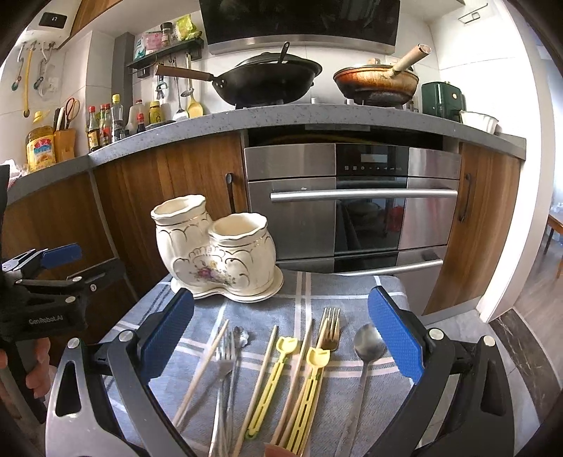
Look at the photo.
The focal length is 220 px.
Q1. How far into the scene is the spot at x=269, y=336, counting from the camera?
A) 25.6 centimeters
B) 61.5 centimeters
C) 39.7 centimeters
A1. A

Q2. Say the depth of the spot at x=120, y=136.
A) 39.4 centimeters
B) 63.6 centimeters
A2. B

Q3. Depth estimate for the spot at x=238, y=211, please.
A) 23.9 centimeters
B) 11.4 centimeters
C) 50.3 centimeters
A3. C

Q4. Checking: how far is the spot at x=269, y=336 from the spot at x=415, y=111?
A) 102.6 centimeters
B) 199.9 centimeters
A4. A

Q5. Give the 3D distance separating the spot at x=193, y=319 and the spot at x=170, y=342.
A) 23.7 centimeters
B) 44.4 centimeters
C) 156.4 centimeters
D) 83.3 centimeters
A5. A

